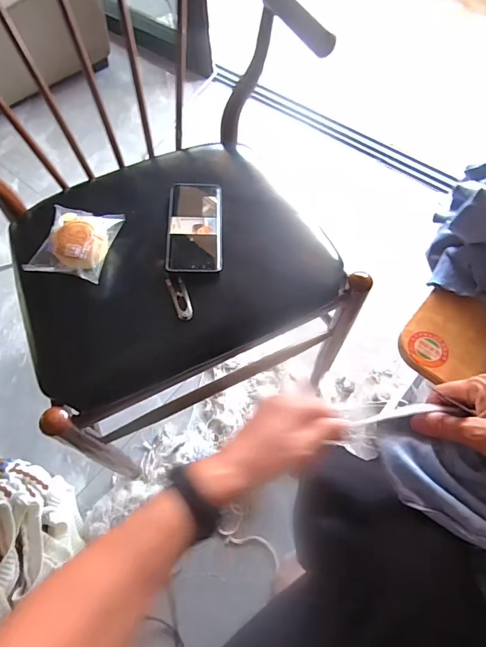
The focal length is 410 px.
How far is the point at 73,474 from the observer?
844 mm

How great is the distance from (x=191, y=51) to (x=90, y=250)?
3.520ft

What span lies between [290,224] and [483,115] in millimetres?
1170

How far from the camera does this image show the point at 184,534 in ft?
1.057

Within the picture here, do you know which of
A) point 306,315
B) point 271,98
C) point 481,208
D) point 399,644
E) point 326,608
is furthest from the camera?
point 271,98

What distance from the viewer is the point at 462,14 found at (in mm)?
1496

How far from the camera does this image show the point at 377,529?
36.2cm

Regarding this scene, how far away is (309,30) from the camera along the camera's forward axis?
46.2 centimetres

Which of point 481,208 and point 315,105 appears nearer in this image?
point 481,208

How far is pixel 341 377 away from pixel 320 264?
1.349ft

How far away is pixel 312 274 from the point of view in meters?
0.597

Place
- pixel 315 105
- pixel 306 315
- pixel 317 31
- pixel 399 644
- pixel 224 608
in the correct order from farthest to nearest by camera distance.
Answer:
pixel 315 105 > pixel 224 608 > pixel 306 315 > pixel 317 31 > pixel 399 644

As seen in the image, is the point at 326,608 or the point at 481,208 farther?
the point at 481,208

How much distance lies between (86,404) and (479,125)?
4.920ft

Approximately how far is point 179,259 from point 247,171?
21.0 cm

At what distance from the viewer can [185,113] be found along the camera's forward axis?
1346 mm

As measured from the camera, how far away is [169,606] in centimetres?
73.0

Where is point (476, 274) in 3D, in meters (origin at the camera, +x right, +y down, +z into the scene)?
(0.250, -0.053, 0.441)

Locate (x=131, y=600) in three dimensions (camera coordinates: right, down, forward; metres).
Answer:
(-0.079, 0.195, 0.295)

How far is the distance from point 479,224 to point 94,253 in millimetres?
456

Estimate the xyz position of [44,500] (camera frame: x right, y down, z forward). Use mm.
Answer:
(-359, 319, 748)

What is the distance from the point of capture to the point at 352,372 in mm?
944
